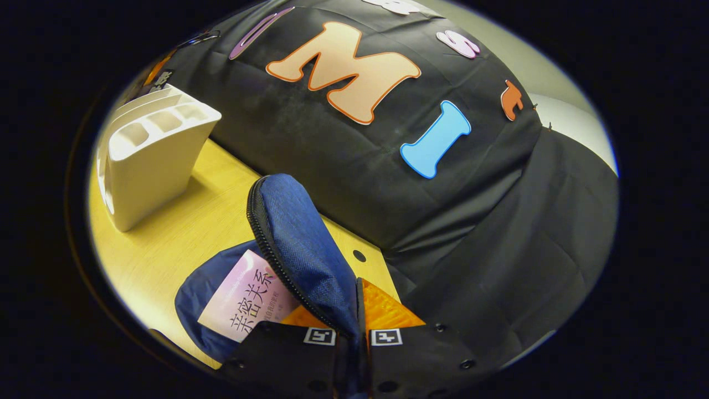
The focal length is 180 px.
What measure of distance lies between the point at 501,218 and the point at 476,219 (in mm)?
145

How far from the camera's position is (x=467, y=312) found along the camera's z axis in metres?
0.512

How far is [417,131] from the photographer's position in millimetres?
450

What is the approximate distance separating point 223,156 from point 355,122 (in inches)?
16.65

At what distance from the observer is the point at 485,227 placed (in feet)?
2.095

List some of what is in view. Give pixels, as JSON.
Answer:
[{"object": "bookshelf", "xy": [149, 149]}, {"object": "lilac book", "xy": [246, 302]}]

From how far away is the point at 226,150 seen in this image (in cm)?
44.6

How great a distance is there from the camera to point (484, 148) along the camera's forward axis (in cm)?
50.4

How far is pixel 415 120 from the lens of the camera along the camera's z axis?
43.3cm

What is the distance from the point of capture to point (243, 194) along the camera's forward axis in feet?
1.246

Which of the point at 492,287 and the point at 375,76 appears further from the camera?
the point at 492,287

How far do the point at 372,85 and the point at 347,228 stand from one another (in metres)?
0.513

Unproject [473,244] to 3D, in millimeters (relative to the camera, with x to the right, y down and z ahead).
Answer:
(536, 206, 646)

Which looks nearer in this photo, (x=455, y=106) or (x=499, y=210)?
(x=455, y=106)

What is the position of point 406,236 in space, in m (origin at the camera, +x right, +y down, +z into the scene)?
(0.194, 0.142, 0.636)

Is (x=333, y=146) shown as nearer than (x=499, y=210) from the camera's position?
Yes

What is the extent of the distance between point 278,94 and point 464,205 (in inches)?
30.25

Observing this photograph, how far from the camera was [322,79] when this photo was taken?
0.347m
